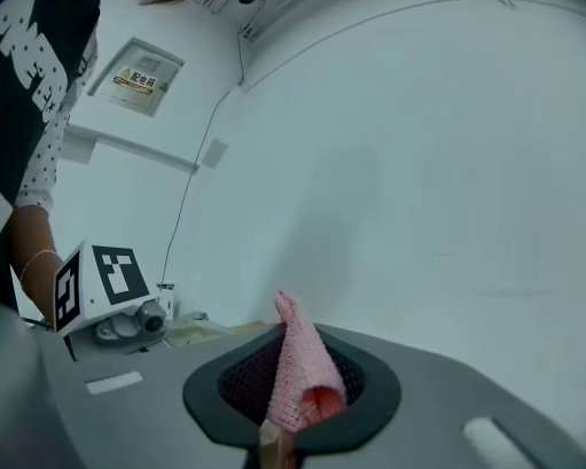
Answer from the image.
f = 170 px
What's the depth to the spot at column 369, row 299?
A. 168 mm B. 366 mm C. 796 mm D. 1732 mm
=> B. 366 mm
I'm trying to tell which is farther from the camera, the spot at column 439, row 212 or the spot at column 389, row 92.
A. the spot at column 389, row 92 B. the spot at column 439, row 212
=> A. the spot at column 389, row 92
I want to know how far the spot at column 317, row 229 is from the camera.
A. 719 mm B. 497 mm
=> B. 497 mm
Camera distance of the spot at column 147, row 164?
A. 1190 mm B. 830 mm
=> B. 830 mm
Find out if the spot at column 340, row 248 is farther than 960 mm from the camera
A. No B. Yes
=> A. No
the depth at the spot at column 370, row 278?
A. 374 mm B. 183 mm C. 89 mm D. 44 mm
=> A. 374 mm
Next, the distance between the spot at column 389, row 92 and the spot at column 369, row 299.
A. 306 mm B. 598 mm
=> B. 598 mm
